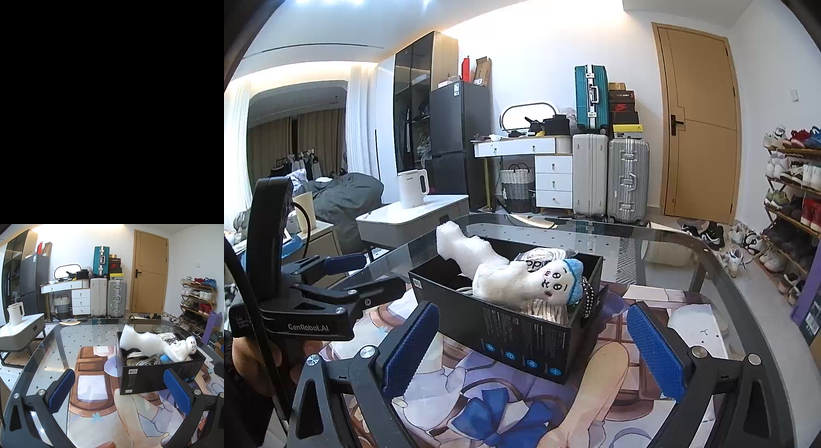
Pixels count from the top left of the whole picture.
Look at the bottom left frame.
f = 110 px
* **the counter at (86, 341) depth (from camera):** 35.8 centimeters.
* **more distant: the spot at (104, 397) or the spot at (65, 337):** The spot at (65, 337).
* **the spot at (105, 321) camera distance:** 55.6 centimeters.
* **more distant of the spot at (107, 258) / the spot at (135, 283):** The spot at (135, 283).
* **camera depth of the spot at (102, 262):** 152.9 centimeters.
* **the spot at (59, 345) camera distance:** 32.8 centimeters.
* **distance from the spot at (107, 258) to the counter at (86, 341):** 182.0 centimeters.
